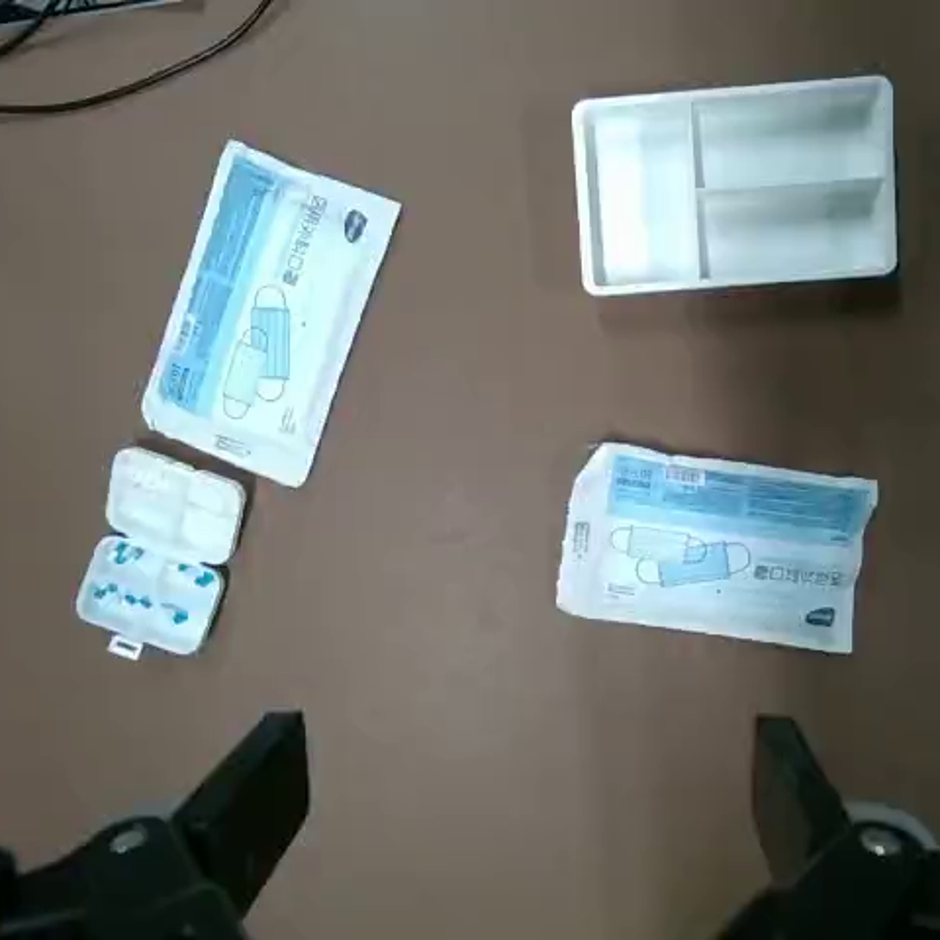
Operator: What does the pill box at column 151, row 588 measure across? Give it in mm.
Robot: 108
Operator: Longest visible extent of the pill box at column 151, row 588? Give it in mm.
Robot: 175
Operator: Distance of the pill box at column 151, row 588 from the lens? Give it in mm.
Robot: 636
